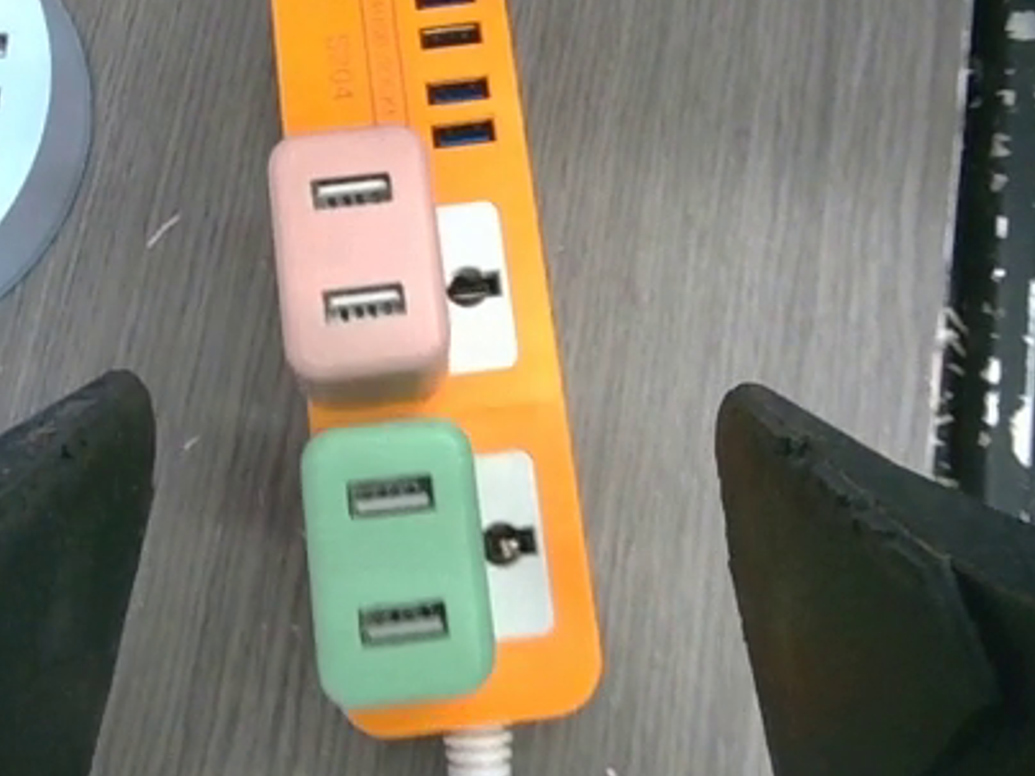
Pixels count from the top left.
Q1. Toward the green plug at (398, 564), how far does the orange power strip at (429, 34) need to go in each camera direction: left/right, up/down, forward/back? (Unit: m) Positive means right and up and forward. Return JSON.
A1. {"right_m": -0.003, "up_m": -0.091, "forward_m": -0.072}

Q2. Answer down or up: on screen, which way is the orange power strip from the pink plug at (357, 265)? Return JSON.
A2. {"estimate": "up"}

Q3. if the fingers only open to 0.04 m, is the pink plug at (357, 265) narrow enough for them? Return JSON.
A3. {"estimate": true}

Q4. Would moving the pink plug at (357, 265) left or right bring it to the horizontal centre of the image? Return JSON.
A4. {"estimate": "right"}

